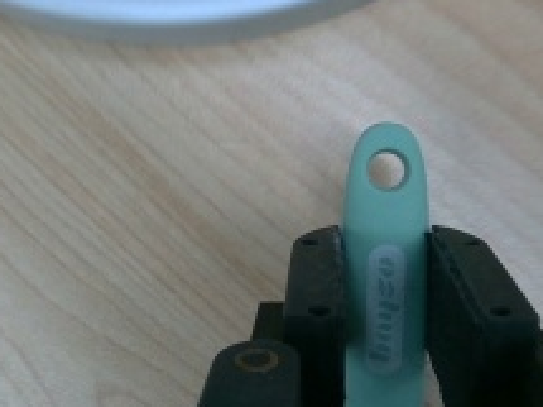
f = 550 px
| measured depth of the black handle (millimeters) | not in view |
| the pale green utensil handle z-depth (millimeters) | 94 |
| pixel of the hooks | no hooks visible |
